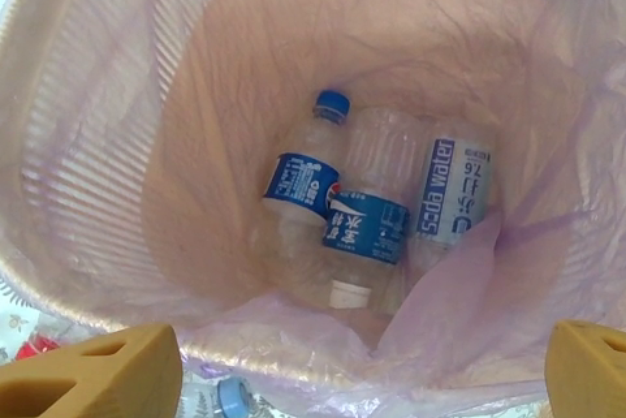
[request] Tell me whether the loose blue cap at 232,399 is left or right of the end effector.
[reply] Left
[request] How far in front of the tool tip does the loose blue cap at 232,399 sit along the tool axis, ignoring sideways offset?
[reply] Approx. 0.197 meters
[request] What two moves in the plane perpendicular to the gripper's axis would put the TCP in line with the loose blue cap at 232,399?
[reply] 0.097 meters to the left, then 0.259 meters down
